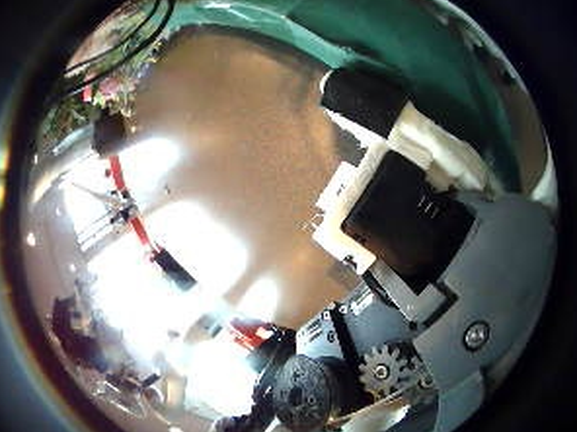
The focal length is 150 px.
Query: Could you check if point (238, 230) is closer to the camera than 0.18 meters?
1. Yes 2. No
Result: 1
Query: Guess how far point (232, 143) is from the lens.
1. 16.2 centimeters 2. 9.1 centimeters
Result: 2
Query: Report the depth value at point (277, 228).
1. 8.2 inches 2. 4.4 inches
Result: 2
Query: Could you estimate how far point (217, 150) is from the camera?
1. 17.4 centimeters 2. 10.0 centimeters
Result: 2
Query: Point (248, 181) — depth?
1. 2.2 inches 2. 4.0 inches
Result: 2
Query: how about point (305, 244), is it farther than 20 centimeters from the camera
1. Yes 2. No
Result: 2
